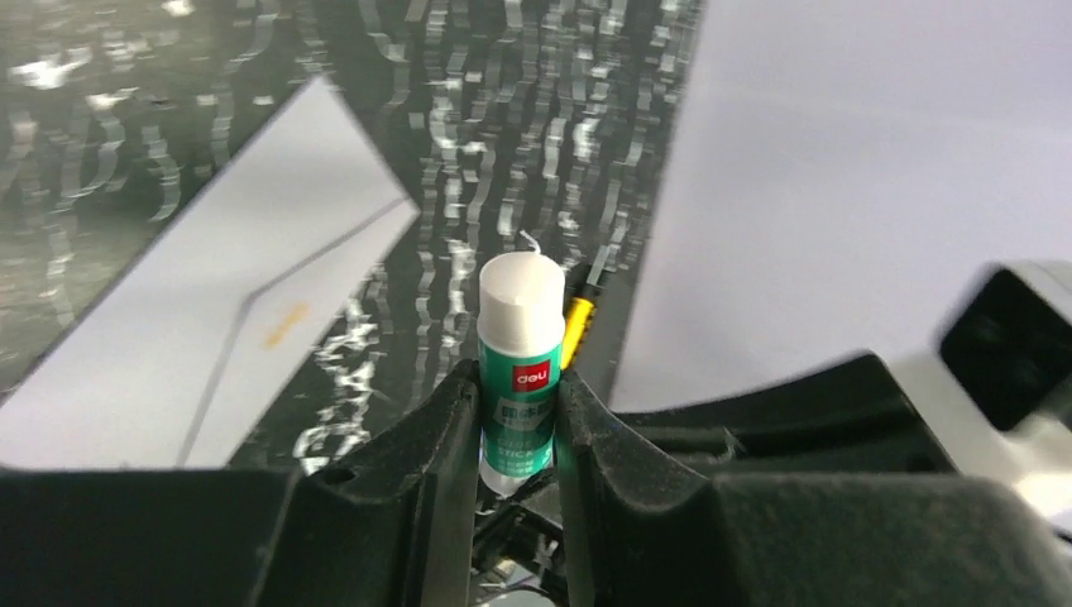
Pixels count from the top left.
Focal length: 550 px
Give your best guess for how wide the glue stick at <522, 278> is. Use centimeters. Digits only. 1.8
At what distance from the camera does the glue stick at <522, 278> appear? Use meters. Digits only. 0.115
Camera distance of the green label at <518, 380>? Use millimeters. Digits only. 123
